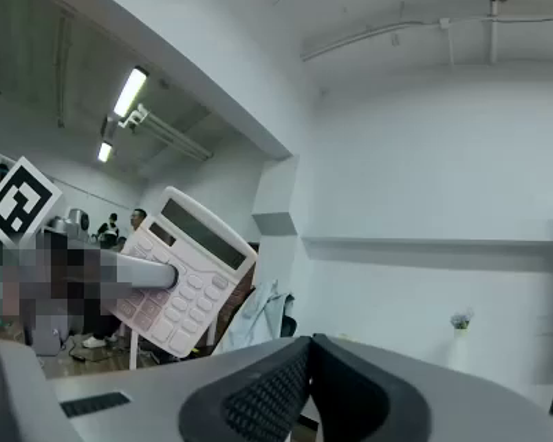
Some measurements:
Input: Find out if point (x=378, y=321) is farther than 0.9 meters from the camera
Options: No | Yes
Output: Yes
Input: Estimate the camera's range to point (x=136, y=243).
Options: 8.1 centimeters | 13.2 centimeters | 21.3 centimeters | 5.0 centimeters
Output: 21.3 centimeters
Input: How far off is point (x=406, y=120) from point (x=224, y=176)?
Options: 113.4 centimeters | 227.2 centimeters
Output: 227.2 centimeters
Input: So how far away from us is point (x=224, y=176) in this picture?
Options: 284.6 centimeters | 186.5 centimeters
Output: 284.6 centimeters
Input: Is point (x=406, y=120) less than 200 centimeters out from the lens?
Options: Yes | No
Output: Yes
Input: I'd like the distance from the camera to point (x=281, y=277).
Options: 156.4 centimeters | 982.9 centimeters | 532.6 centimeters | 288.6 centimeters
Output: 156.4 centimeters
